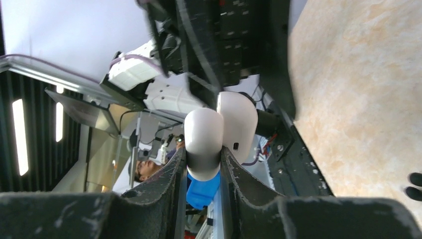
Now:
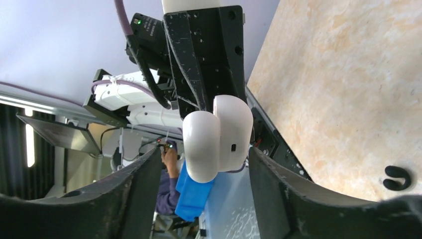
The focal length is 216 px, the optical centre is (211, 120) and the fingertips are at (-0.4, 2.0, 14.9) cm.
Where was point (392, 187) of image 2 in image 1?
[414, 197]
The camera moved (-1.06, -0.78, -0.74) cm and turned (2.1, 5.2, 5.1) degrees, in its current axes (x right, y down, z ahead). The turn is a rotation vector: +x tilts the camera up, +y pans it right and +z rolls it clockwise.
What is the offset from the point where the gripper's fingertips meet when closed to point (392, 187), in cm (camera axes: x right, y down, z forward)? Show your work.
In image 1: (414, 197)
Lens distortion: small
Without the rotation = (414, 197) rotated by (-2.1, -5.2, -5.1) degrees = (388, 183)
Disparity in x = 388 - 392 = -4 px, too small to triangulate
Depth by eye ~ 22.8 cm
Right of the camera ~ 19.4 cm
Down from the camera ~ 7.2 cm
From the fingertips = (right, down, depth) - fingertips = (19.4, 7.2, 22.8) - (-0.4, 2.0, 14.9) = (19.8, 5.2, 7.9) cm
If I closed now, would that point be between the fingertips? no
